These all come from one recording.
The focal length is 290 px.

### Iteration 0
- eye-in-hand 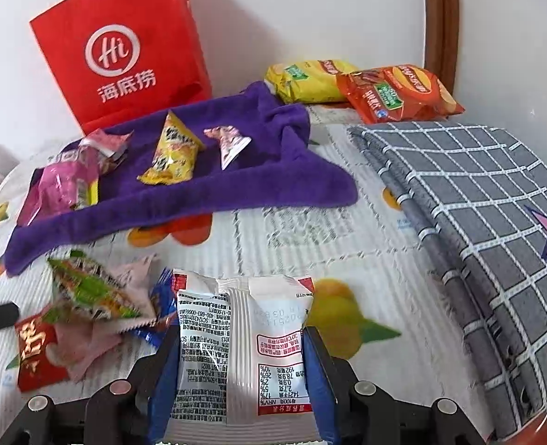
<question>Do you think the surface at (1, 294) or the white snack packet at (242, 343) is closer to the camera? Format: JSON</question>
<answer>{"value": "white snack packet at (242, 343)"}</answer>
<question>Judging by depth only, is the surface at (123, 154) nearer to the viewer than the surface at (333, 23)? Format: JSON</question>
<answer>{"value": true}</answer>

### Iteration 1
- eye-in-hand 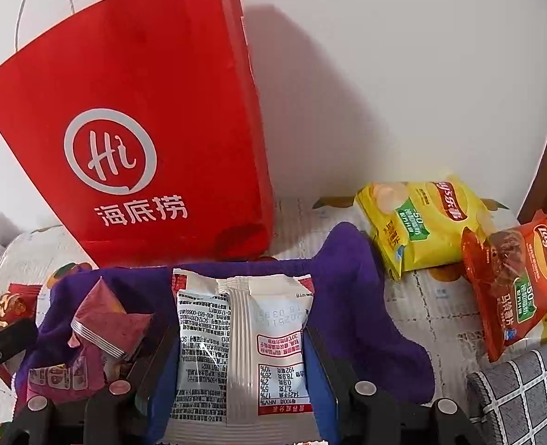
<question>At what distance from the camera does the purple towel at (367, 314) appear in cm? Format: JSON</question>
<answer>{"value_cm": 21.4}</answer>
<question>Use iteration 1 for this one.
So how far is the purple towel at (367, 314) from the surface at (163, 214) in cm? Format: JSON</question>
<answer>{"value_cm": 19.6}</answer>
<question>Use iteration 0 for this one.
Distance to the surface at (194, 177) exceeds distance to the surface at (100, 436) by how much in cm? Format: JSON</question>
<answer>{"value_cm": 25.9}</answer>
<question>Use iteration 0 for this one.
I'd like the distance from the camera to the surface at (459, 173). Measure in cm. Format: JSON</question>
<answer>{"value_cm": 24.4}</answer>
